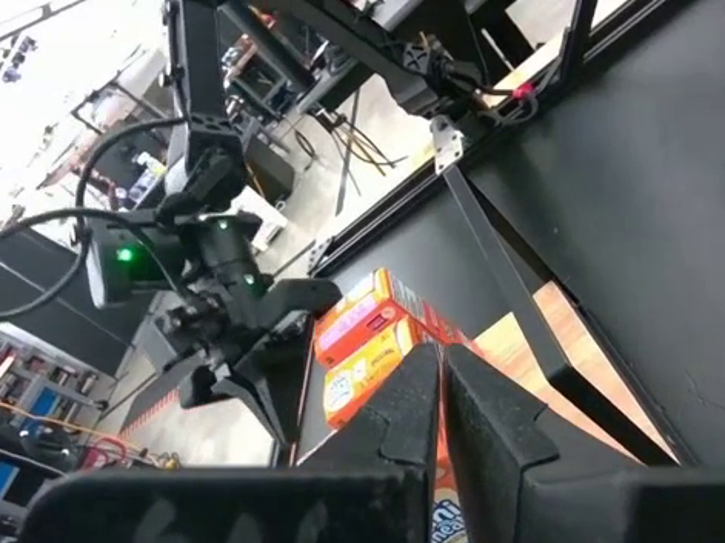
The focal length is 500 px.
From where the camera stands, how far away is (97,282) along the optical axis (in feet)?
1.305

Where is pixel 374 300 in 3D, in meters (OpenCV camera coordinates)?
(0.009, 0.020, 0.341)

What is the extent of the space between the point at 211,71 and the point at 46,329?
540.1 cm

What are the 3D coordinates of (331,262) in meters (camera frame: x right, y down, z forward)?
(-0.051, -0.015, 0.851)

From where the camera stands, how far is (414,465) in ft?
0.190

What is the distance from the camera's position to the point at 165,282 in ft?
1.385

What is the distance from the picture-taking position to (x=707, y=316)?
1.086ft

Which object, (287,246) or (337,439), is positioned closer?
(337,439)

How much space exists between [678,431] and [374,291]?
21.6cm

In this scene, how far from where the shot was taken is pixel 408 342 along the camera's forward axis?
28.8 cm

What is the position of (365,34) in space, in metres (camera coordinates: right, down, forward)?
(0.004, -0.282, 0.595)

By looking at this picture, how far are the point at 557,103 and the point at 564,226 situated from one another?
8.86 inches

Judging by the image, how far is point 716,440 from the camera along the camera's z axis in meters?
0.284

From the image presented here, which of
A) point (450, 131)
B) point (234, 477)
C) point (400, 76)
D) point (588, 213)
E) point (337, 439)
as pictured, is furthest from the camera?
point (450, 131)

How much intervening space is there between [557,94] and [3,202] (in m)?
5.519

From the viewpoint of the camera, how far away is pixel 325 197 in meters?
4.013

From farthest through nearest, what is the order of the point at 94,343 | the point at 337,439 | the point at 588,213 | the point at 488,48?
the point at 94,343
the point at 488,48
the point at 588,213
the point at 337,439

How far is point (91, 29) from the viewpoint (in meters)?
4.985

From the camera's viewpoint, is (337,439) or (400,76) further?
(400,76)

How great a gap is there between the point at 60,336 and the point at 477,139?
5.385m

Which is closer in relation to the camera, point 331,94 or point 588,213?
point 588,213

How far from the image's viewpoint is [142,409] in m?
4.181

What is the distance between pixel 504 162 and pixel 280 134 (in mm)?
5056
